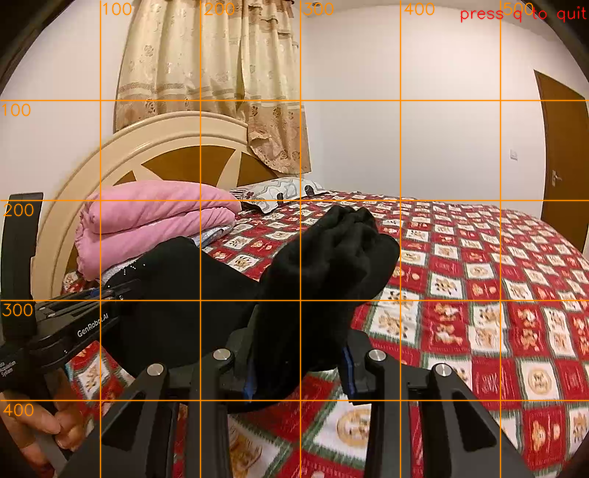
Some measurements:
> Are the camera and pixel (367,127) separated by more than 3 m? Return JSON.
{"answer": false}
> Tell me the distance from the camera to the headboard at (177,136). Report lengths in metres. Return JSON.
{"answer_m": 0.848}
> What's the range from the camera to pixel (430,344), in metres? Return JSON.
{"answer_m": 0.273}
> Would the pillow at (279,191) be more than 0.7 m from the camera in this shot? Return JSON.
{"answer": true}
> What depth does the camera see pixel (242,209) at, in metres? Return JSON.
{"answer_m": 1.051}
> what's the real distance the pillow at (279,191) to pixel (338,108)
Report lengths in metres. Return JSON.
{"answer_m": 1.487}
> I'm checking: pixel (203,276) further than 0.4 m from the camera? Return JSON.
{"answer": false}
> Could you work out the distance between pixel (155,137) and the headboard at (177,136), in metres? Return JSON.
{"answer_m": 0.119}
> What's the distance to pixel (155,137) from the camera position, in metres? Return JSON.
{"answer_m": 0.755}
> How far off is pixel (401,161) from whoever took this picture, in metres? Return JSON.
{"answer_m": 1.833}
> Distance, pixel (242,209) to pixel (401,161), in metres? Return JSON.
{"answer_m": 1.588}
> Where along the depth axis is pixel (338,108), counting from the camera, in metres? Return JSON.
{"answer_m": 1.892}
